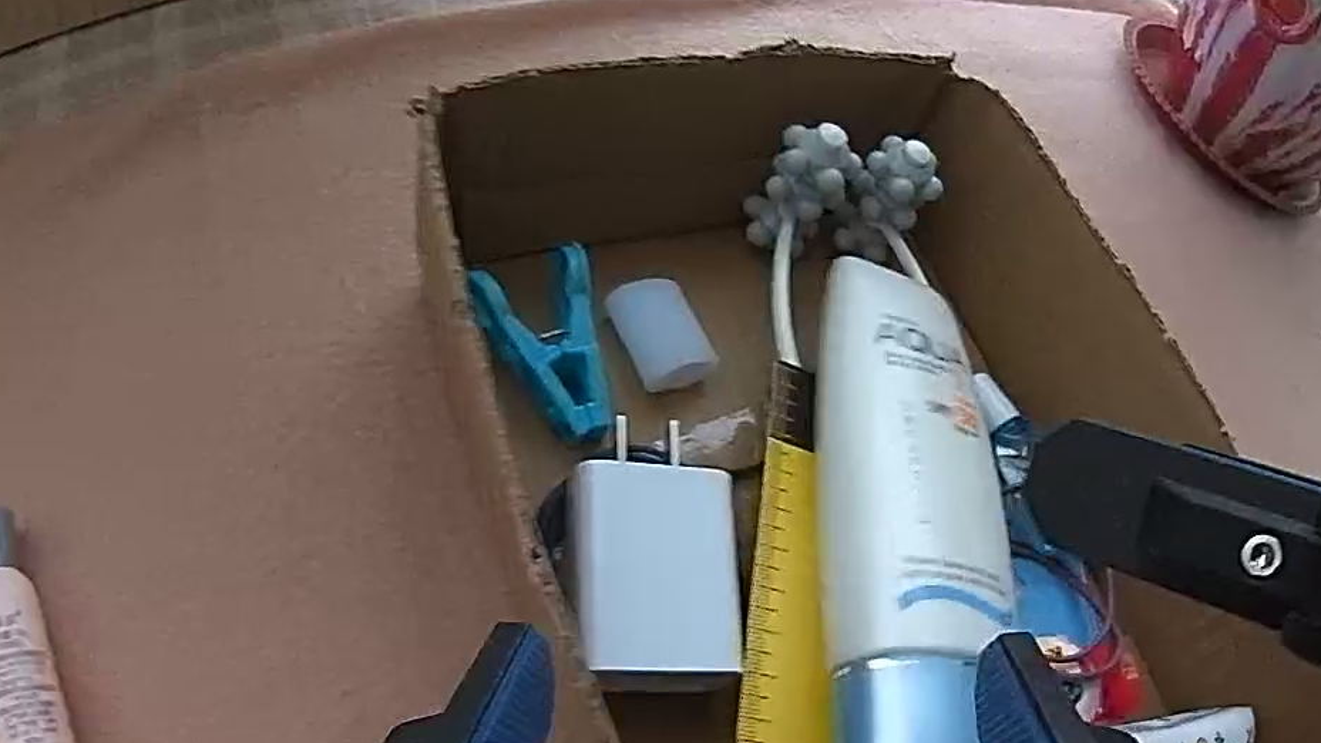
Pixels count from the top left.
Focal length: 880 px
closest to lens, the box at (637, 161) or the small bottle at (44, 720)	The small bottle.
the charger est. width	4 cm.
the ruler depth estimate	18 cm.
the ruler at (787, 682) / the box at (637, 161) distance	14 cm.
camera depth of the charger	18 cm.
